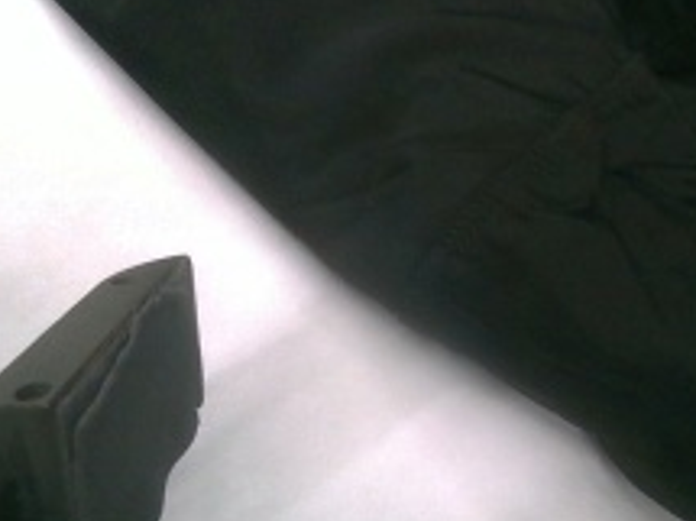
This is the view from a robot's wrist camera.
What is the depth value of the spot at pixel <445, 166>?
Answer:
About 5.7in from the camera.
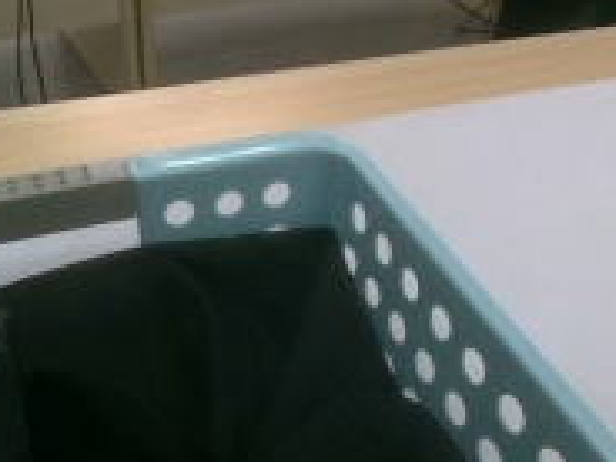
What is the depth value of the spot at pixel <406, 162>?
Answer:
About 14.6in from the camera.
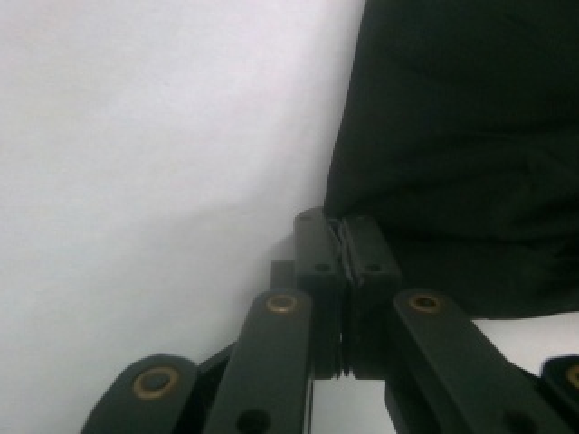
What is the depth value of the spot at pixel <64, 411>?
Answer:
About 3.6in from the camera.
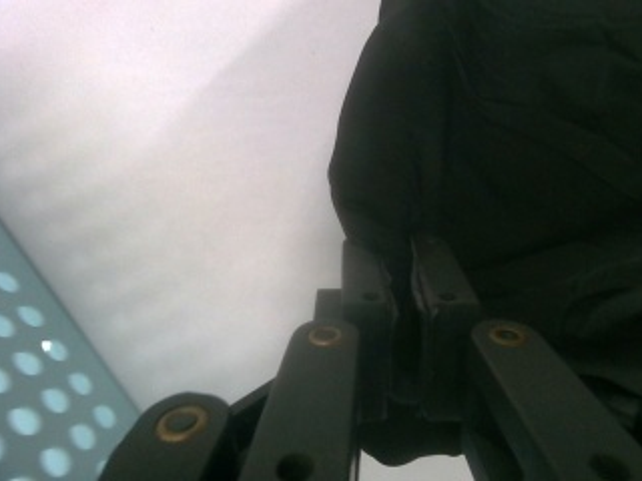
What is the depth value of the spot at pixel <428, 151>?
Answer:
About 6.0in from the camera.
